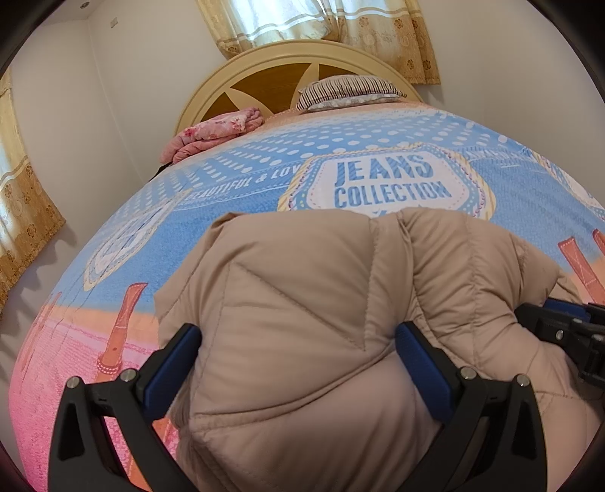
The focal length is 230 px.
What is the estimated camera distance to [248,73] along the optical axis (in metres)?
1.13

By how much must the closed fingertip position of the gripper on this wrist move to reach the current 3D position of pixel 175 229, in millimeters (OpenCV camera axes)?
(-214, -90, 244)

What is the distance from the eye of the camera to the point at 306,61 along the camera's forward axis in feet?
3.49

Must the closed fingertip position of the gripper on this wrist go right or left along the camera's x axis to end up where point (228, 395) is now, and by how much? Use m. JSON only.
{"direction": "left", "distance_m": 0.028}

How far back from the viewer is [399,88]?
1096 mm

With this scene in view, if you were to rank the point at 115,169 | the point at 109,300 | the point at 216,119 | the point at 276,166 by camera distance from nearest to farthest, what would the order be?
1. the point at 109,300
2. the point at 276,166
3. the point at 216,119
4. the point at 115,169

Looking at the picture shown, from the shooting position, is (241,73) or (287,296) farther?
(241,73)

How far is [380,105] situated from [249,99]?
867 mm

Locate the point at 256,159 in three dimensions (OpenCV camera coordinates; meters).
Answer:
(-0.101, -0.262, 0.564)

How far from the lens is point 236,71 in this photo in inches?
43.87

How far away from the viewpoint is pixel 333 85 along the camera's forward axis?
1.00 metres

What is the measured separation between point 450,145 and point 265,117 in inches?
51.87

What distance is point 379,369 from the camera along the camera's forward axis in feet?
0.32

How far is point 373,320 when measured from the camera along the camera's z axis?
4.34 inches

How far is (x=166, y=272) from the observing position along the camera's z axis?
0.28 m

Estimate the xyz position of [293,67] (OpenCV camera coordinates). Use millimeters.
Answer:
(-15, -1216, 1095)

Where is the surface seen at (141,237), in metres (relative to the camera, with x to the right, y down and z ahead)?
(-0.320, -0.047, 0.405)

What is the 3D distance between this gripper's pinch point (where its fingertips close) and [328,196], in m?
0.23

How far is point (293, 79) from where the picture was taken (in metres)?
1.15

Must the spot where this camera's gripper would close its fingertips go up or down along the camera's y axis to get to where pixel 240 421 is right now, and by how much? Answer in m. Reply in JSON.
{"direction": "down", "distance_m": 0.033}

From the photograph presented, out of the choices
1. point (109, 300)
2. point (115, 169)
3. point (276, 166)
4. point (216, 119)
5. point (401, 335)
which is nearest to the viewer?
point (401, 335)

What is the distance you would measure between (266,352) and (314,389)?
0.03 m

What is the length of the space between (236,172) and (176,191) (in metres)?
0.20

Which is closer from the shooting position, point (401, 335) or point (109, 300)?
point (401, 335)

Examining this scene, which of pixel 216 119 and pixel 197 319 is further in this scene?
pixel 216 119

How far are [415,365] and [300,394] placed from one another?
5.3 cm

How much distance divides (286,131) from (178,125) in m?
1.16
